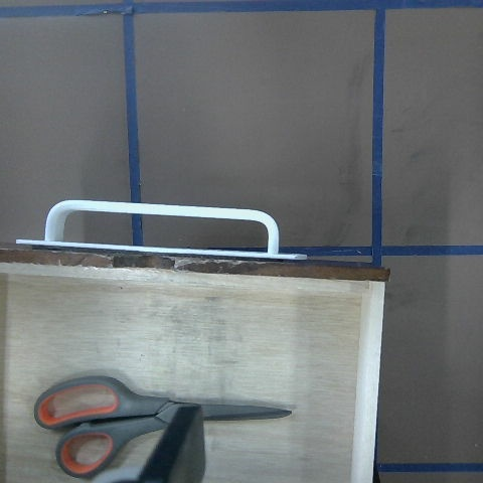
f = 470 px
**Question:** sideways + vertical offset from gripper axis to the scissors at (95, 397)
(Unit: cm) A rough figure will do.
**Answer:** 18 centimetres to the left; 8 centimetres down

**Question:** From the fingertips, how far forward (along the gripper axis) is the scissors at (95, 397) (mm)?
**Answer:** about 199 millimetres

